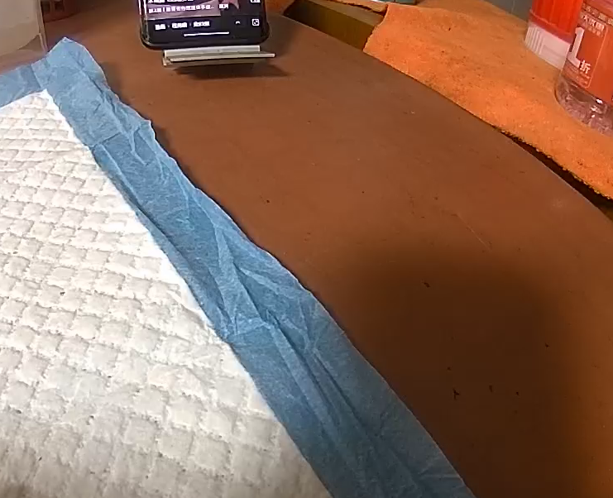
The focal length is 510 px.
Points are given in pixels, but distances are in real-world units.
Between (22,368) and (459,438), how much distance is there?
0.12 metres

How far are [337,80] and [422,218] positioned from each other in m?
0.13

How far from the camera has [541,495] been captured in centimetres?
11.7

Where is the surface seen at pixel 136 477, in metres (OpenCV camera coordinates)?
(-0.039, 0.052, 0.105)

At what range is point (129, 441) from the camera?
0.365 ft

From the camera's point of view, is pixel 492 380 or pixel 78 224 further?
pixel 78 224

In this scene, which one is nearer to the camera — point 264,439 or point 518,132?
point 264,439

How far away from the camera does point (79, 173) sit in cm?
18.9

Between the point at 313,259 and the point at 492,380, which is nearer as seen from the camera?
the point at 492,380

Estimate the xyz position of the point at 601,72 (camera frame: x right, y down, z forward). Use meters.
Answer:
(0.190, -0.121, 0.273)

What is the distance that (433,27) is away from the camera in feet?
1.23

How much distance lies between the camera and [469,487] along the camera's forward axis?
0.12 metres

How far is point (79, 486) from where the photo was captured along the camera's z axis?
0.328ft

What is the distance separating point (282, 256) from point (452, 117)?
15.7 centimetres

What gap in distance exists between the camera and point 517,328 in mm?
161

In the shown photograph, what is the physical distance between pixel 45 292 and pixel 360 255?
104 mm

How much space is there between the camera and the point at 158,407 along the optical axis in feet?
0.39
